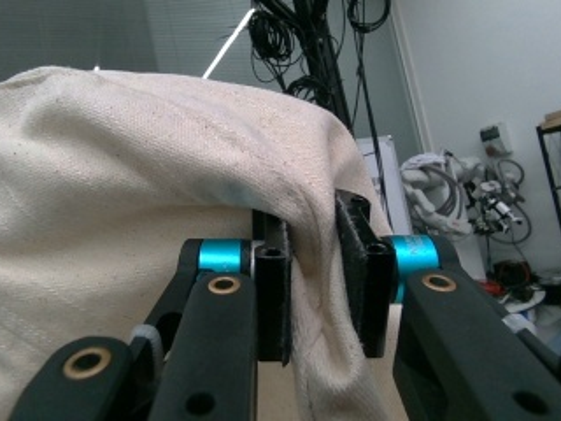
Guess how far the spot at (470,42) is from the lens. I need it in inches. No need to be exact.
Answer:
Somewhere near 133 in.
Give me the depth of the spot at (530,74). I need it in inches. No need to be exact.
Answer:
The depth is 119 in.
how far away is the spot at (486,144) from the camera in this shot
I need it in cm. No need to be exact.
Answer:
Its depth is about 335 cm.
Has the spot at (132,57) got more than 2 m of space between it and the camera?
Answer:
Yes.
